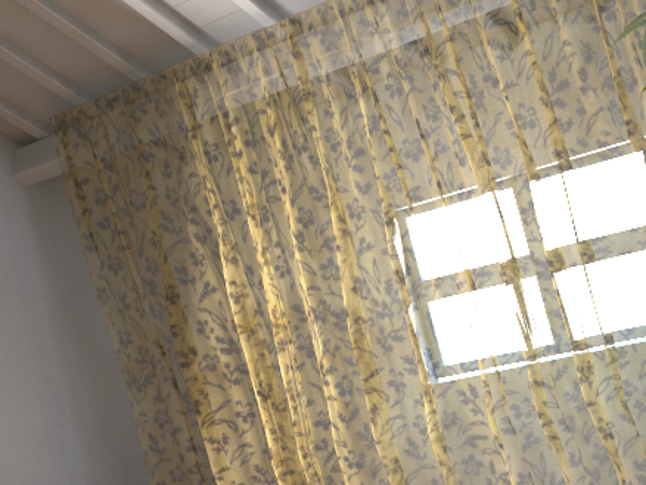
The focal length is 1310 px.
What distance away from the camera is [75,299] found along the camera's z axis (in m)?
7.61

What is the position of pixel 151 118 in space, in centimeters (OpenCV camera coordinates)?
(-222, -160, 1675)

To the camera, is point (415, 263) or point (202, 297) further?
point (202, 297)

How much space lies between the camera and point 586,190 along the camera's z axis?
1351 centimetres

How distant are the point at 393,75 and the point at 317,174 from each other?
1.60m

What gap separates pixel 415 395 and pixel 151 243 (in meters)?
4.49

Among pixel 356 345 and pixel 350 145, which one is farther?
pixel 356 345

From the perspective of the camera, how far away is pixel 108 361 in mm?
7718

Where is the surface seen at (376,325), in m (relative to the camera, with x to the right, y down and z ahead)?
(0.61, 0.95, 15.16)

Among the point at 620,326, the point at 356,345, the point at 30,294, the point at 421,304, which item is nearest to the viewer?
the point at 30,294

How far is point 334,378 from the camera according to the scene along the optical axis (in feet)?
50.9

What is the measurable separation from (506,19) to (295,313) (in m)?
4.53

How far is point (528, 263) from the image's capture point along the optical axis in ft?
45.9

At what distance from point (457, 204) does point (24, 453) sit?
27.5ft

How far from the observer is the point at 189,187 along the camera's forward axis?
1693 cm

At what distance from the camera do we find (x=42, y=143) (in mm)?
7330

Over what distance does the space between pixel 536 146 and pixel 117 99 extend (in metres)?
5.55

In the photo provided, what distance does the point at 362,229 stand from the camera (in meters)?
15.1

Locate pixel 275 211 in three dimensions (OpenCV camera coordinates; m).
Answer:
(-0.60, -0.38, 16.16)

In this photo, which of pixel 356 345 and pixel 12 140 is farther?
pixel 356 345

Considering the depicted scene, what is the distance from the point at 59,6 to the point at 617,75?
42.7 feet

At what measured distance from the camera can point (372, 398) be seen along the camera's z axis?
22.7 metres

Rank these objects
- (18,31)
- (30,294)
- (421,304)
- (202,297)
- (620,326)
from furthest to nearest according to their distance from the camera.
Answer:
(202,297), (421,304), (620,326), (30,294), (18,31)
